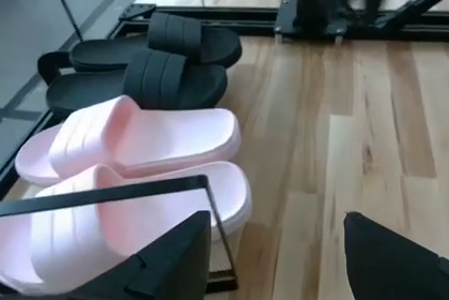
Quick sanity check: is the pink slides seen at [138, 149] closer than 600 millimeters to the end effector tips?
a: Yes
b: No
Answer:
a
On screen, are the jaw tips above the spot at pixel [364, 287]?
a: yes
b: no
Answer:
a
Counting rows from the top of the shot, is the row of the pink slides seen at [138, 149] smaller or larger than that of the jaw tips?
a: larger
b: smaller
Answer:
b
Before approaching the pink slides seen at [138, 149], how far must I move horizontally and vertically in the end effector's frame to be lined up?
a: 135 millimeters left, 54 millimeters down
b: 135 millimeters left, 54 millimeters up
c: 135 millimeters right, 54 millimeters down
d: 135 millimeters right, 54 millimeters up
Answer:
a
